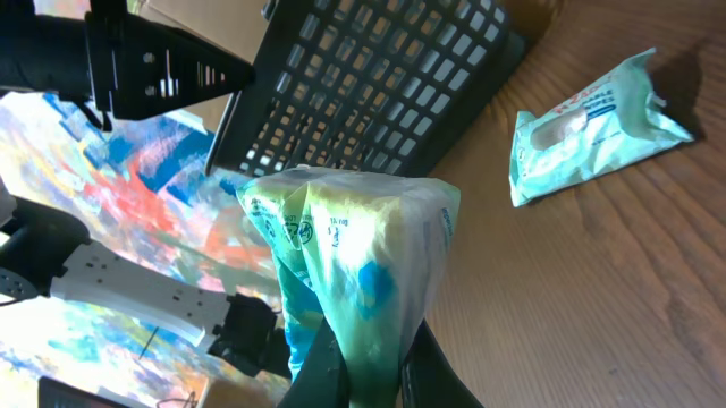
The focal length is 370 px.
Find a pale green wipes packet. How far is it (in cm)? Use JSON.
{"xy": [606, 129], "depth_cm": 23.4}
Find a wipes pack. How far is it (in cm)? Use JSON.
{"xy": [356, 227], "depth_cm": 7.0}
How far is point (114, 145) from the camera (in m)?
0.990
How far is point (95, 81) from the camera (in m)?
0.243
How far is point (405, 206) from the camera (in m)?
0.069
